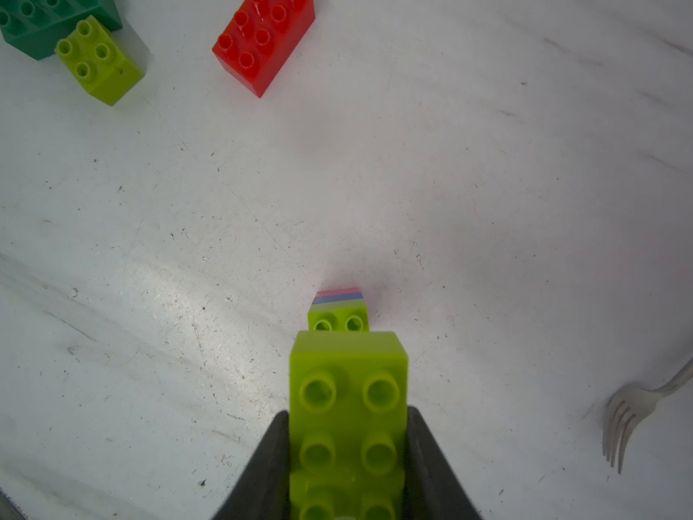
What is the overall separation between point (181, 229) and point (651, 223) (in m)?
0.34

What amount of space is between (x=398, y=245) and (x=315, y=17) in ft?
0.51

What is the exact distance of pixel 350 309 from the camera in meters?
0.16

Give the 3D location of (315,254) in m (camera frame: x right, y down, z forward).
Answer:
(-0.022, -0.004, 0.209)

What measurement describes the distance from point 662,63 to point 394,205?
211 mm

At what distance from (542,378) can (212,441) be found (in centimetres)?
24.9

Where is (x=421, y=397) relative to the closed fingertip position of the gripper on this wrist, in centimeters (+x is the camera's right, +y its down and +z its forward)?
(5.5, 4.5, 12.1)

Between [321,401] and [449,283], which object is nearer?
[321,401]

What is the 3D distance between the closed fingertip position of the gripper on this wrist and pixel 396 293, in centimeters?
12.5

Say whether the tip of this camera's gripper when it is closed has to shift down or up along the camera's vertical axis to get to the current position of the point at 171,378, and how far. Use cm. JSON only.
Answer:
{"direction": "down", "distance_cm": 3.0}

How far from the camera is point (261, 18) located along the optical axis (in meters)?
0.18

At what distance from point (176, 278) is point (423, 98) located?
0.696ft

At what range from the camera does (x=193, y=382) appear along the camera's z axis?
0.699 feet

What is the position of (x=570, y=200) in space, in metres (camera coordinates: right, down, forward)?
(0.162, -0.040, 0.210)

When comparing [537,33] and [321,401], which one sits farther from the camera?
[537,33]

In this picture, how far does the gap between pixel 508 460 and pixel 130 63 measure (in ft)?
1.21

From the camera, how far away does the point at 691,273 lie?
0.21 metres

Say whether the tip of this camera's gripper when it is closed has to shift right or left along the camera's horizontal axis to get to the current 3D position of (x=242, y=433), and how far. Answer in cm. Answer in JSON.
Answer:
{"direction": "left", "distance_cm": 7.7}

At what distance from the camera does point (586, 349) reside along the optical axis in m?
0.22

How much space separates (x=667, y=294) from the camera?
0.22 meters

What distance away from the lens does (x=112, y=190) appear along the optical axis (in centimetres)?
20.4

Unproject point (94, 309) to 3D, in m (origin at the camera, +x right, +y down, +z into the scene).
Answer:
(-0.182, 0.033, 0.209)

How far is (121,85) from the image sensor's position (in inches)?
7.61

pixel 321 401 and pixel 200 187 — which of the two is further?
pixel 200 187

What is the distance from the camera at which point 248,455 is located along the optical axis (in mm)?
217
